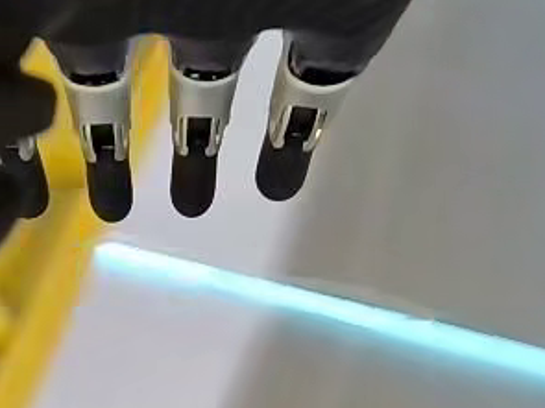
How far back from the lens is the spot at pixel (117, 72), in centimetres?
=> It's about 16.6 cm away.
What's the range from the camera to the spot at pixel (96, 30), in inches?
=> Its depth is about 3.3 in.
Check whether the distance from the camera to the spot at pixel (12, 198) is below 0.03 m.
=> no
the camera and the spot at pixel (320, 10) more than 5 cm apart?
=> yes
